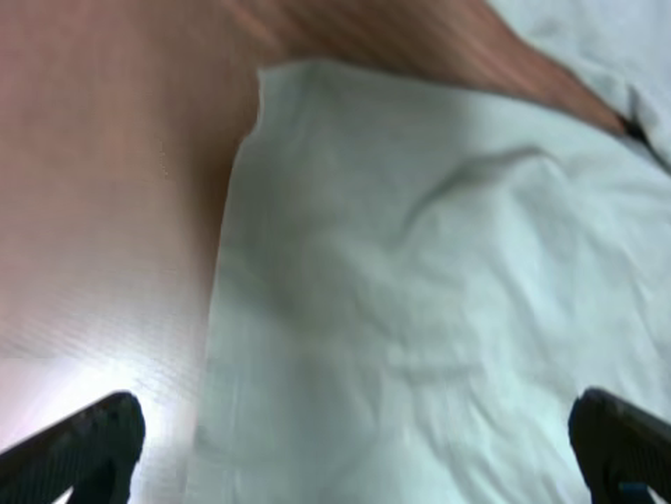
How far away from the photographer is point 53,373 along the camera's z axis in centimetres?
21.4

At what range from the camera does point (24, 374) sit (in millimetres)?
211

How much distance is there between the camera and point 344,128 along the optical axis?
9.68 inches

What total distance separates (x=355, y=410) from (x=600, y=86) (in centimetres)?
25.9

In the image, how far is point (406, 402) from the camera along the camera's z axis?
25.7cm

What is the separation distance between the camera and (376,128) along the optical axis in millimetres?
250

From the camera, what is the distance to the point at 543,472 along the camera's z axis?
28.1cm

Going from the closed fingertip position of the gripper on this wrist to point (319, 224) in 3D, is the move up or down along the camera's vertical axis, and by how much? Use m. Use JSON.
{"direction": "up", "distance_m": 0.048}

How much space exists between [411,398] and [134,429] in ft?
0.62

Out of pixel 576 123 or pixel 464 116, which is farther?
pixel 576 123

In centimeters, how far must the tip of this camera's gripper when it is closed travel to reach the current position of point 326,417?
16.1

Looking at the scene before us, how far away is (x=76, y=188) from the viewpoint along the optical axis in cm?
21.5

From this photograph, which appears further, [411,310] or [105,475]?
[411,310]

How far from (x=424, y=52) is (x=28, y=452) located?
0.26 m

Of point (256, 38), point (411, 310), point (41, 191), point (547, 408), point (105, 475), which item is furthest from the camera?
point (547, 408)

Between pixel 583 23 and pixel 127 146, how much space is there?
285 millimetres

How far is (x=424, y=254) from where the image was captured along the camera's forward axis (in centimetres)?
25.9

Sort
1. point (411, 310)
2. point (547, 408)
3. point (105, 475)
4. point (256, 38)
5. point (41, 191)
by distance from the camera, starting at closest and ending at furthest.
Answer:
point (105, 475) → point (41, 191) → point (256, 38) → point (411, 310) → point (547, 408)

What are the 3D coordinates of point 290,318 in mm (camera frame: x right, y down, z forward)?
(-23, 35, 240)

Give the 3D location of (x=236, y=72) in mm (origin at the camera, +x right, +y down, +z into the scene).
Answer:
(-49, -91, 232)

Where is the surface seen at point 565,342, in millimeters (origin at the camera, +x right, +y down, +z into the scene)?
(149, 58, 285)

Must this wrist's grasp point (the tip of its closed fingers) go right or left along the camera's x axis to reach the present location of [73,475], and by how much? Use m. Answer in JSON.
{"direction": "left", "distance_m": 0.046}

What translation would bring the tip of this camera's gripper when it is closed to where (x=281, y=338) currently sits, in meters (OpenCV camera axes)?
(-0.032, 0.011, 0.144)

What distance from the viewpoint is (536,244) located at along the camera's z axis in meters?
0.28

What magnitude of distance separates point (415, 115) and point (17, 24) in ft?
0.64

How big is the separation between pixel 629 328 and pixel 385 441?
0.19m

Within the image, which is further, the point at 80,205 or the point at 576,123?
the point at 576,123
